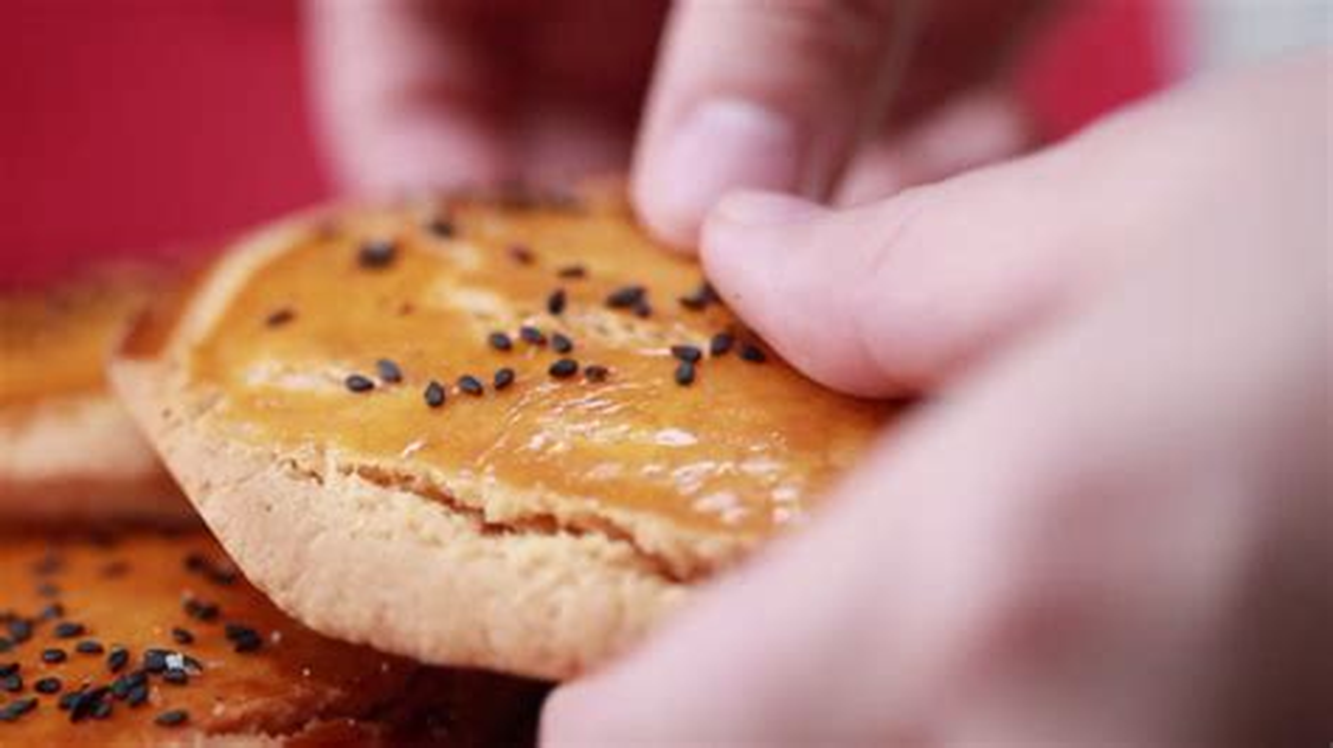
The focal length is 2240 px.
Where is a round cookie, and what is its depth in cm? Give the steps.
Location: (479, 426)
Edges: (119, 386), (845, 465)
Size in the image = sqrt((845 - 119)^2 + (465 - 386)^2) = 730 px
Real size: about 7.0 cm
Depth = focal length * real size / size in the image = 2240 * 7.0 / 730 = 21.5 cm
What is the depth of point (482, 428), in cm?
21.3
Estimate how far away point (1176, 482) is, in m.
0.173
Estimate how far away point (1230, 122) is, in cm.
18.1
